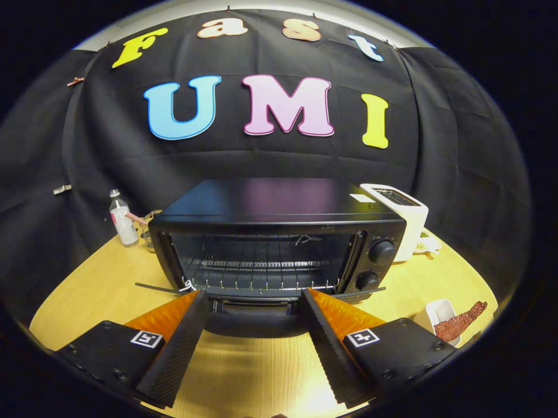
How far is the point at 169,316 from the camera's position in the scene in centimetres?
8.3

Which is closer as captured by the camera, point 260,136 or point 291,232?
point 291,232

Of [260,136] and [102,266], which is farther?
[260,136]

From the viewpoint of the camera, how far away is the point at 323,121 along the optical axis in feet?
2.245

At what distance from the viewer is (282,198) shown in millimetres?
274

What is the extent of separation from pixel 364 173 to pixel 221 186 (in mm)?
698

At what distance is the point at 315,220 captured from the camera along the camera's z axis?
0.685 feet

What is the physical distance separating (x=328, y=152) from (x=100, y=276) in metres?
0.921

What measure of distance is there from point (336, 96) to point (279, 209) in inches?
28.61

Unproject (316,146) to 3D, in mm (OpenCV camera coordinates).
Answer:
(157, -289, 724)

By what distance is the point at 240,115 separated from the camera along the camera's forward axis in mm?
626

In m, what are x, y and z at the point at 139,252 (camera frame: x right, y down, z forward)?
(-0.386, 0.137, 0.413)

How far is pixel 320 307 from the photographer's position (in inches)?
4.31

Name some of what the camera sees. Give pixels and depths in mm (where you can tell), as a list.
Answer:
- white pop-up toaster (413, 223): 359 mm
- black toaster oven (277, 243)
- wooden table (108, 278): 292 mm
- small clear bottle (122, 219)
- reddish-brown strip (458, 322)
- small white dish (436, 317)

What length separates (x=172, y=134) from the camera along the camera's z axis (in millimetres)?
590

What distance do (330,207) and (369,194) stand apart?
127 millimetres

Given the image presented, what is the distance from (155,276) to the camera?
0.335m

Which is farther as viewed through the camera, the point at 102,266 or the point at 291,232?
the point at 102,266
